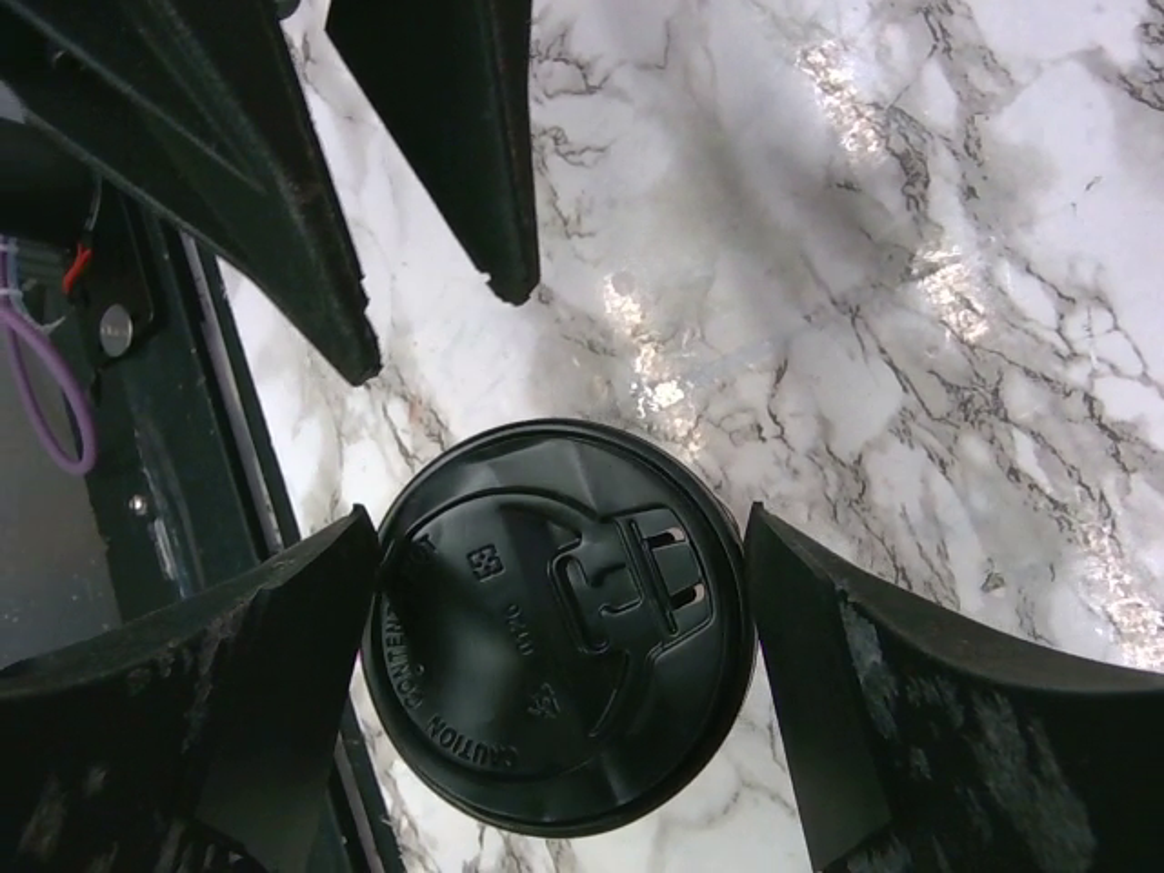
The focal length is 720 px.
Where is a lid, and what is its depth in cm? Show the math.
Location: (559, 646)
Opposite edges: (533, 834), (591, 423)
Apparent span = sqrt((591 - 533)^2 + (834 - 423)^2) = 415 px
Actual span ≈ 8.4 cm
Distance = focal length * actual span / apparent span = 720 * 8.4 / 415 = 14.6 cm
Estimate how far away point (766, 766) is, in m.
0.25
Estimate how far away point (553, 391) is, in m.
0.28
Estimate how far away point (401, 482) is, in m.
0.32
